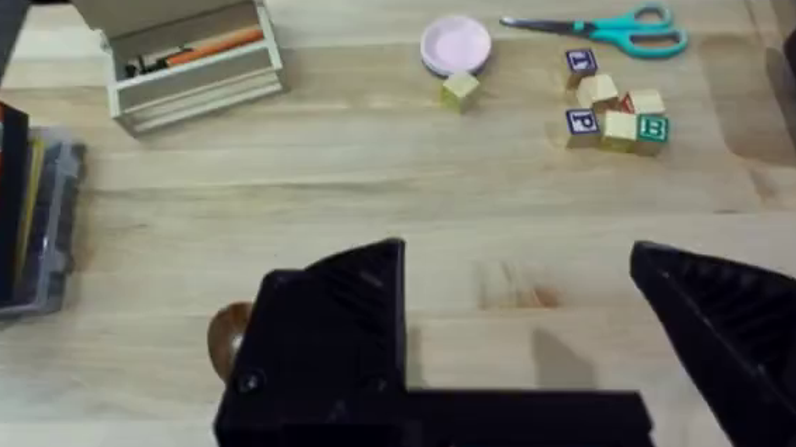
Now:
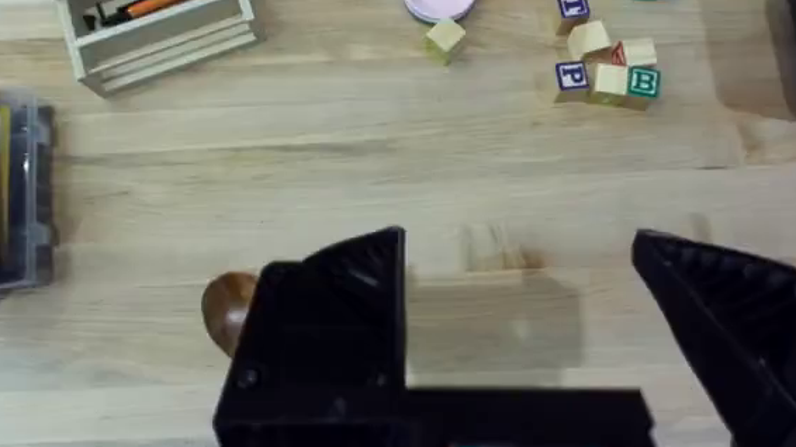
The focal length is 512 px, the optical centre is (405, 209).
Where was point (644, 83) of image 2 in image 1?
[653, 129]
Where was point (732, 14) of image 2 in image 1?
[734, 72]
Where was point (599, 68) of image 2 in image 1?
[609, 115]
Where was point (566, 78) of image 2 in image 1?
[576, 123]
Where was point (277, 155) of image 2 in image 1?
[295, 192]
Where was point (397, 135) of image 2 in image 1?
[412, 176]
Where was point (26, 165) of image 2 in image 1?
[52, 194]
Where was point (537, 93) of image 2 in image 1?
[549, 140]
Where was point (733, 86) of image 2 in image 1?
[741, 136]
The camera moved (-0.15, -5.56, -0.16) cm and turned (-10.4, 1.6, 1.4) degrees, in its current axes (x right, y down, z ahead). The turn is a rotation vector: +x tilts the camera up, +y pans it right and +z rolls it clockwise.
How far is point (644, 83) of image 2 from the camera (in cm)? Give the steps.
In image 1: (653, 129)
Lens distortion: small
With the camera's turn undone = (653, 129) rotated by (10.4, -1.6, -1.4) degrees = (644, 25)
Disparity in y = 25 - 83 = -58 px
Pixels from centre = 25 - 209 = -184 px
Depth = (focal length · move down - pixels from centre · move ahead) / disparity = (512 · (-5.56) - (-184) · (-0.16)) / (-58) = (-2846.72 - 29.44) / (-58) = -2876.16 / (-58) = 49.6 cm
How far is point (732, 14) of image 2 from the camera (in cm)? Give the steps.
In image 1: (734, 72)
Lens distortion: small
With the camera's turn undone = (734, 72) rotated by (10.4, -1.6, -1.4) degrees = (731, -39)
Disparity in y = -39 - 14 = -53 px
Pixels from centre = -39 - 209 = -248 px
Depth = (focal length · move down - pixels from centre · move ahead) / disparity = (512 · (-5.56) - (-248) · (-0.16)) / (-53) = (-2846.72 - 39.68) / (-53) = -2886.4 / (-53) = 54.5 cm
